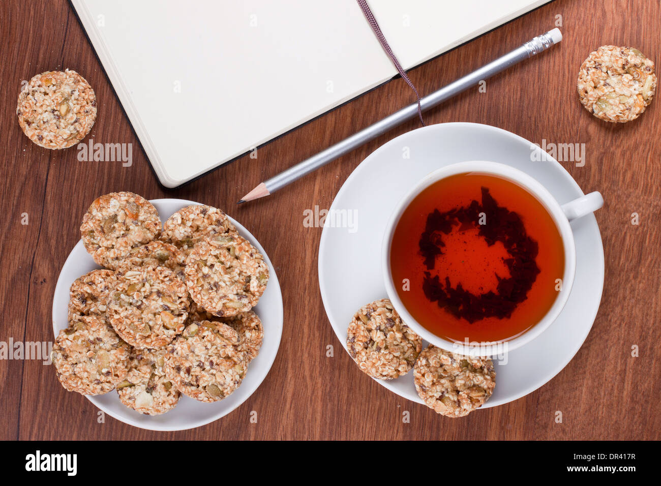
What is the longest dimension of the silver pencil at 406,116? approx. 19.8 centimetres
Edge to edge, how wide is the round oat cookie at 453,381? approx. 4.1 centimetres
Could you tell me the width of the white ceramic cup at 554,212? approx. 8.7 centimetres
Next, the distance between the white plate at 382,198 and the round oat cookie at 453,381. approx. 9.9 centimetres
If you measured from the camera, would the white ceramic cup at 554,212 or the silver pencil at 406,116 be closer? the white ceramic cup
